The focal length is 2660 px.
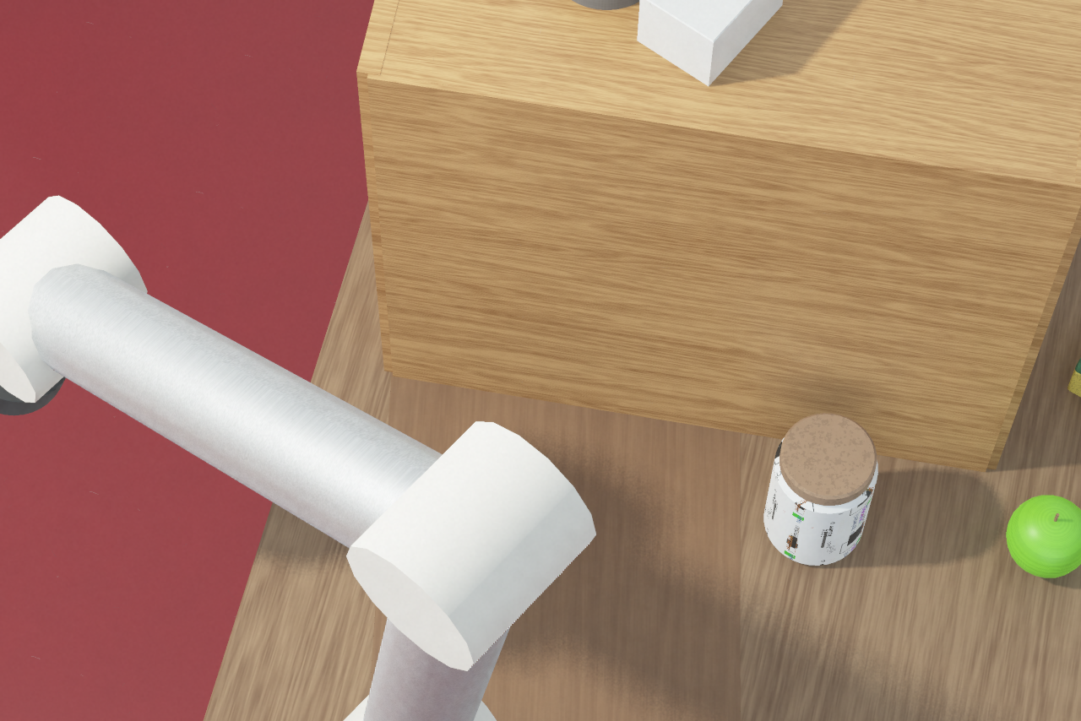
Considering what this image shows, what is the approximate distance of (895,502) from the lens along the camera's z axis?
208.1cm

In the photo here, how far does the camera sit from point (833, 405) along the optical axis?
2041 millimetres

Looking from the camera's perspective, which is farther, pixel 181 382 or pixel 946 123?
pixel 946 123

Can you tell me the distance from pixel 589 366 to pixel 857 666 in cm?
30.7

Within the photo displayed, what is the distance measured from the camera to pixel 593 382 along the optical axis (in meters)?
2.079

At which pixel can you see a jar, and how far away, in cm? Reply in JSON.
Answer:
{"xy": [821, 489], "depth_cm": 195.2}

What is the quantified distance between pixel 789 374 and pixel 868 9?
1.096ft

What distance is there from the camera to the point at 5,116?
121.14 inches

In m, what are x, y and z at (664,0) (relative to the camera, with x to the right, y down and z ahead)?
(0.080, -0.234, 1.726)

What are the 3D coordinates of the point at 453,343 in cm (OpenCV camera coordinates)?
(-6.8, -1.3, 206.2)

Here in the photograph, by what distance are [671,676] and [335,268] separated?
1.085 metres

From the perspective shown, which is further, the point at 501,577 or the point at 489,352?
the point at 489,352

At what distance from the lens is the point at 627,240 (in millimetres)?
1880

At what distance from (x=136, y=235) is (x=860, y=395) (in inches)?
47.99

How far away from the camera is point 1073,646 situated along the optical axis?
202.5cm

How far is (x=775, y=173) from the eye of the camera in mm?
1771

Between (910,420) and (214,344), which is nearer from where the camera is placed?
(214,344)

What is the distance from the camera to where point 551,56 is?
176.7cm
